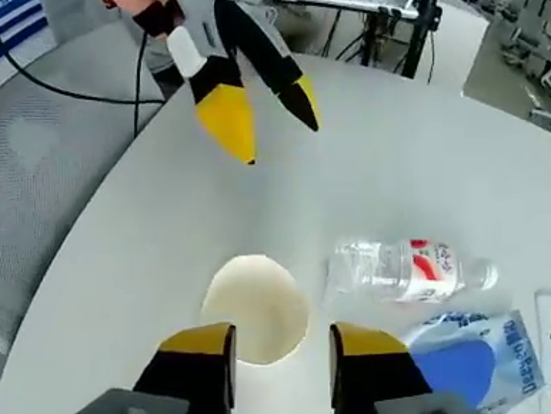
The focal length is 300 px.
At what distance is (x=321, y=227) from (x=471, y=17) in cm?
191.0

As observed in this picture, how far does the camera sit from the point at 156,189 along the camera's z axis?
1.109 feet

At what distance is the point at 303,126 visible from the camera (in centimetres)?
42.0

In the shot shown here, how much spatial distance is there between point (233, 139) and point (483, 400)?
1.042 feet

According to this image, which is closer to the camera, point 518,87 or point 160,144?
point 160,144

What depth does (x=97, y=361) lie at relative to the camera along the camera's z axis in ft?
0.701

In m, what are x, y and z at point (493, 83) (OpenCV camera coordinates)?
(2.333, -1.280, 2.396)

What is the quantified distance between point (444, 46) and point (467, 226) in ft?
5.903

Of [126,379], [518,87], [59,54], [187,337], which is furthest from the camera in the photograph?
[518,87]

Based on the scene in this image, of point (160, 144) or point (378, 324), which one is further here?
point (160, 144)

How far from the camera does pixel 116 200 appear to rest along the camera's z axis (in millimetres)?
324

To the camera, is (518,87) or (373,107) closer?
(373,107)

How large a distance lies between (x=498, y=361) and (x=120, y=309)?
14.90 inches

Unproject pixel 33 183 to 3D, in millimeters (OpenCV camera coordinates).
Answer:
(-283, -22, 268)

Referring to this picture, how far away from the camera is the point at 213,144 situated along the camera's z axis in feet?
1.271

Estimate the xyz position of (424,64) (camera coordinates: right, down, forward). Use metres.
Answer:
(0.998, -0.934, 1.670)

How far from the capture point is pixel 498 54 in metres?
3.054

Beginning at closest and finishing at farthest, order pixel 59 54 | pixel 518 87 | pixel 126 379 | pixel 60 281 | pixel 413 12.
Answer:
pixel 126 379, pixel 60 281, pixel 59 54, pixel 413 12, pixel 518 87

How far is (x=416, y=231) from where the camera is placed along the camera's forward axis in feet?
1.052

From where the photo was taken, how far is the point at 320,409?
0.685ft

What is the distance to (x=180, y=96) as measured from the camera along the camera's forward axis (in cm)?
45.4

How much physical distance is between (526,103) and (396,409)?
365.2 cm

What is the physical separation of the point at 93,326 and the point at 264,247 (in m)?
0.192
